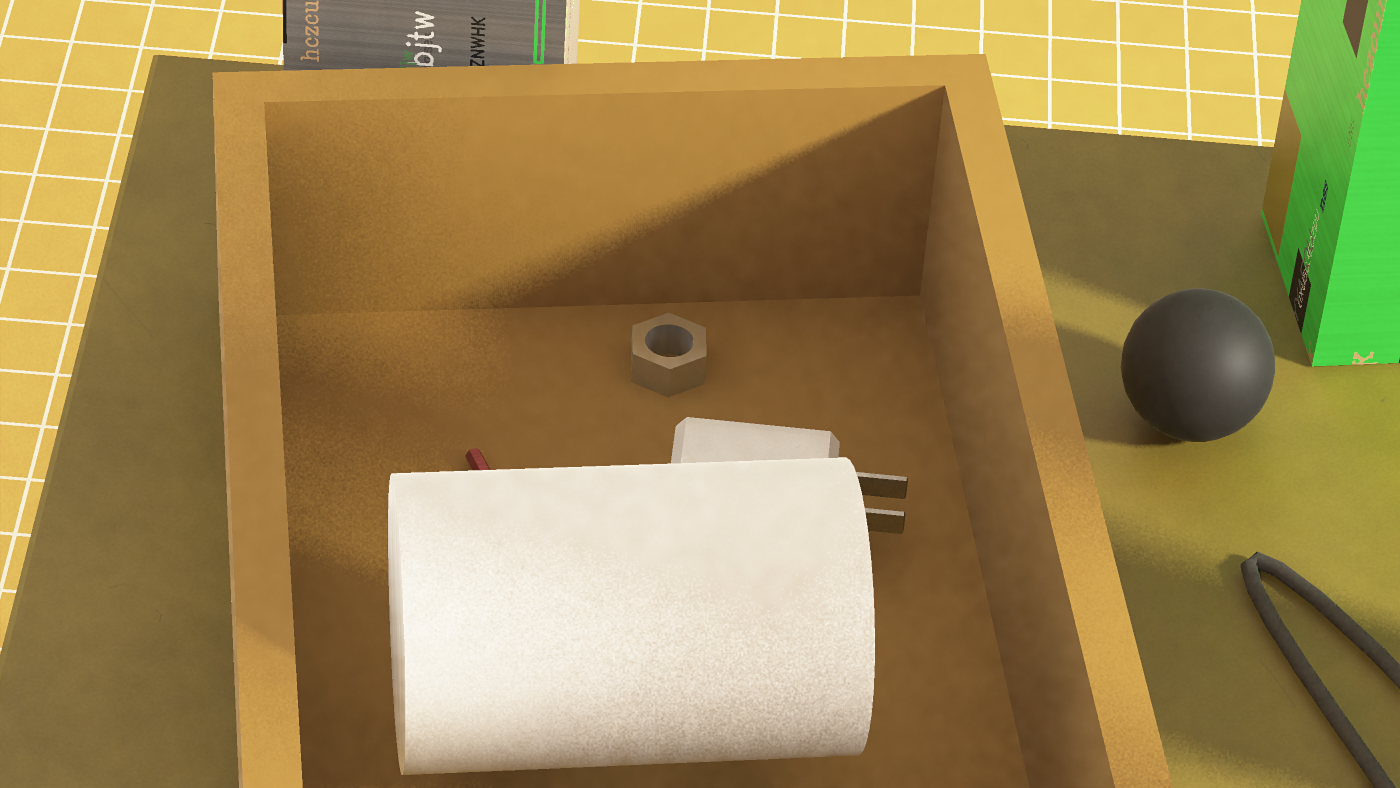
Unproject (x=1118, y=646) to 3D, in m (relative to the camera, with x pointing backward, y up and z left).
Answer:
(-0.962, -0.056, -0.094)

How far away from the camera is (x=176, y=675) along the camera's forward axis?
1043mm

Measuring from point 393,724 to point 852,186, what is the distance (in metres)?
0.201

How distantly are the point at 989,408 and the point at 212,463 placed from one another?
0.200 metres

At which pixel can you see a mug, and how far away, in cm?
(629, 615), 93.9 cm

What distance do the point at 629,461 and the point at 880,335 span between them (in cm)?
8.5

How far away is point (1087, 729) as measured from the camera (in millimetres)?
957

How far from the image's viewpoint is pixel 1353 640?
1.071m

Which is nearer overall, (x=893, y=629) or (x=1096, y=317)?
(x=893, y=629)

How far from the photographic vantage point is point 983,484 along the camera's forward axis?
1.073m

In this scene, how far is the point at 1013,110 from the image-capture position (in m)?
2.627

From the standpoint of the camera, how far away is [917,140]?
3.675 feet

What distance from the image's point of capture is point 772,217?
113.3cm

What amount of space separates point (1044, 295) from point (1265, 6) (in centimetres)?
170.7

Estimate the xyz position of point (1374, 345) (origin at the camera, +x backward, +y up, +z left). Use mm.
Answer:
(-1145, 13, -180)

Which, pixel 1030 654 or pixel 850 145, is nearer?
pixel 1030 654

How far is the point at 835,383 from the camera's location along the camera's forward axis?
1.129 meters
